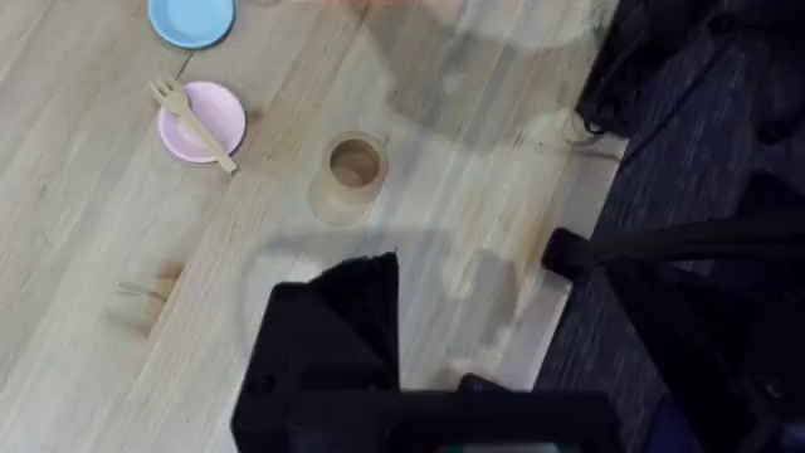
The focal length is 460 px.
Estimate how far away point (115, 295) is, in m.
0.420
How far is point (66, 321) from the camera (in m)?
0.413
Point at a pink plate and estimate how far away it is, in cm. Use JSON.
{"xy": [216, 106], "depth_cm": 44.3}
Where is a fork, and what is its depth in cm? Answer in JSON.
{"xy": [166, 88], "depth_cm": 43.2}
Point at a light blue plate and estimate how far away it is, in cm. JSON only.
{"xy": [191, 23], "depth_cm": 45.1}
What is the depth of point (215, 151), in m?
0.430
